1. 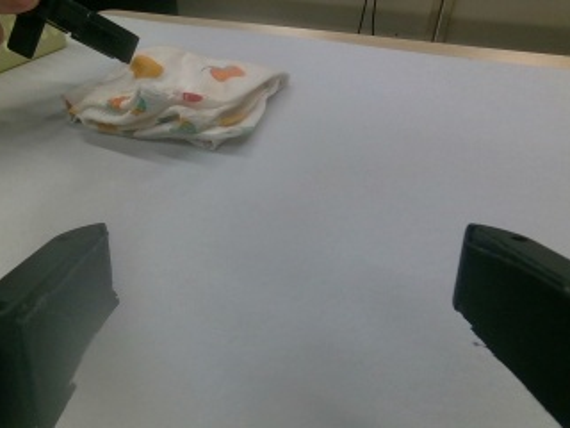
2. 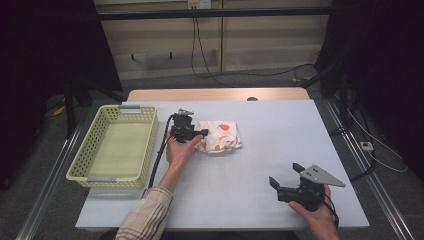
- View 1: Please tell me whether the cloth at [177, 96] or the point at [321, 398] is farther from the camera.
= cloth at [177, 96]
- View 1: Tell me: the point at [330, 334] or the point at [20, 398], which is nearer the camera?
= point at [20, 398]
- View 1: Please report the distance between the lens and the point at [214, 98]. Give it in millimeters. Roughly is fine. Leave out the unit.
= 275
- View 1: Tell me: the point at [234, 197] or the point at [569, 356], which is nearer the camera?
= point at [569, 356]
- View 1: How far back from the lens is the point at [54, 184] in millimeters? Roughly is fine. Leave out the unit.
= 232
